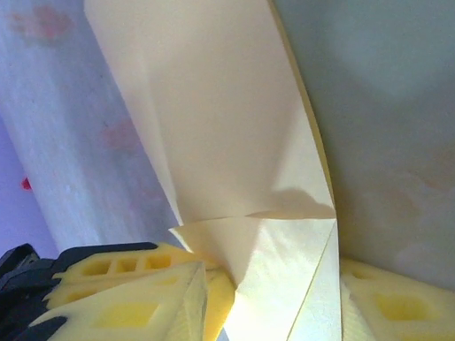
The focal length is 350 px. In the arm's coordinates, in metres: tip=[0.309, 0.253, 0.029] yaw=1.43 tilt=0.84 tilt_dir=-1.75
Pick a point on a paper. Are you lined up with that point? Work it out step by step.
Paper: at (178, 7)
Spot straight below the gripper: (298, 251)
Gap right in the picture: about -0.049 m
Gap up in the picture: about 0.067 m
Picture right, in the arm's axes = (cos(yaw), sin(yaw)) = (cos(1.43), sin(1.43)) = (0.140, 0.990)
Picture up, in the arm's axes = (-sin(yaw), cos(yaw)) = (-0.990, 0.140)
Move = gap right * picture right + gap up * picture up = -0.049 * (0.140, 0.990) + 0.067 * (-0.990, 0.140) = (-0.073, -0.039) m
Target = tip + move = (0.309, 0.253) + (-0.073, -0.039) = (0.236, 0.214) m
Distance to move = sqrt((-0.073)^2 + (-0.039)^2) = 0.083 m
Lined up (within 0.02 m)? 0.083 >= 0.02, so no
